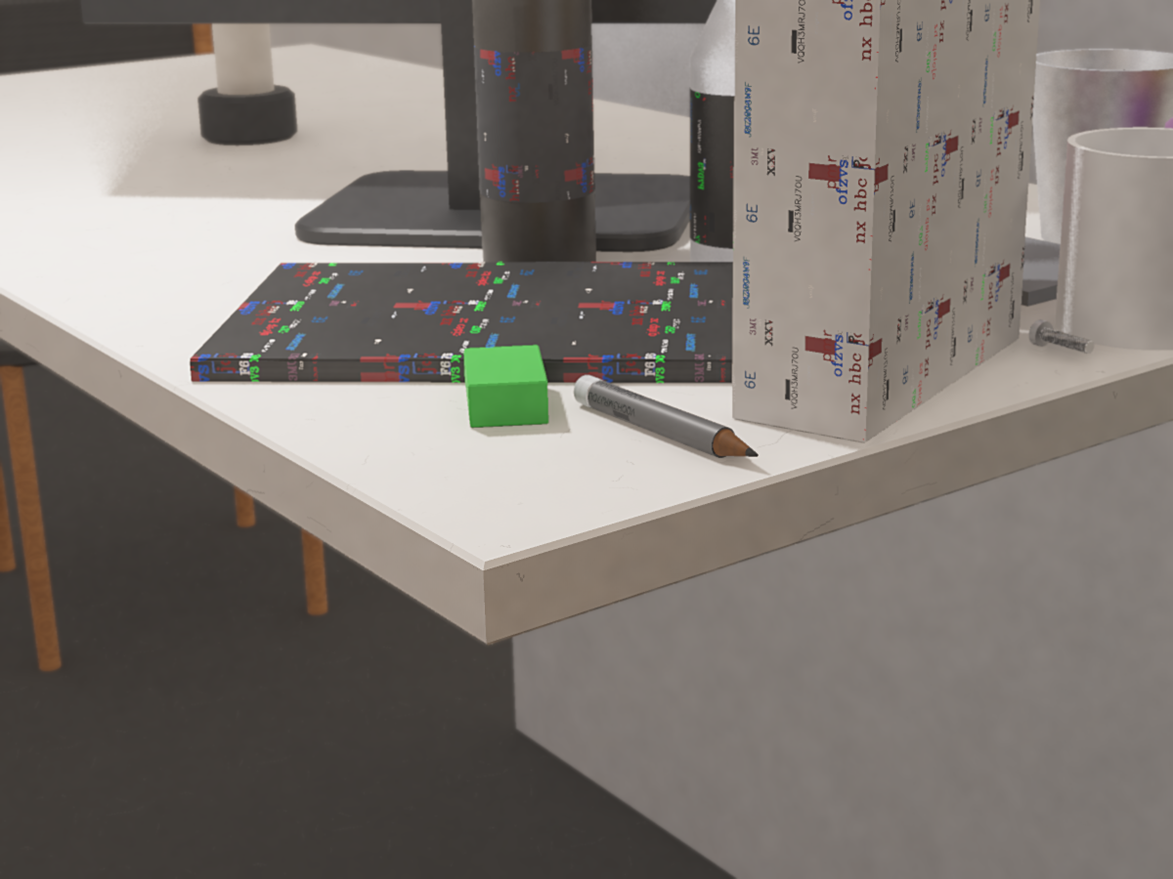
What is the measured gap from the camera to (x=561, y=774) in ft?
7.135

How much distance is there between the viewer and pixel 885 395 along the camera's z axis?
0.693m

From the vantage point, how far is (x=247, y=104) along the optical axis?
1.299 m

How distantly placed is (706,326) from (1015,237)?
139 millimetres

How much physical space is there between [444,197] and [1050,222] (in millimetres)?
350

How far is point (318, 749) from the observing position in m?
2.243

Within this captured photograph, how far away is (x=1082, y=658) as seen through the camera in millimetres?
1486

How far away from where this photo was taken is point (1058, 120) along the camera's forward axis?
3.109ft

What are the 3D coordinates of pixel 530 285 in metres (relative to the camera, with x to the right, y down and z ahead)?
(-0.027, -0.075, 0.878)

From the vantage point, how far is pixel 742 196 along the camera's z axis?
0.684 metres

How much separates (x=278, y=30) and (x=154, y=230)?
9.624 feet

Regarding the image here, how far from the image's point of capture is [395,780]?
2167 mm

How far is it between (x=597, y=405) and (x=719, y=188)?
23.1cm

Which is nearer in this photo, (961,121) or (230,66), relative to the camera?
(961,121)

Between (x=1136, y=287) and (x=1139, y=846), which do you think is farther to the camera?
(x=1139, y=846)

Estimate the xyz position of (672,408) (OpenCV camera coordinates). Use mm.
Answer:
(33, -12, 692)

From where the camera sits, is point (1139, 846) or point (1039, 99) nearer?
point (1039, 99)

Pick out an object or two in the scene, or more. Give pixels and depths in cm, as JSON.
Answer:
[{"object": "marker", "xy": [661, 418], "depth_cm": 69.1}, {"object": "bolt", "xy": [1048, 335], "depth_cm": 79.3}]
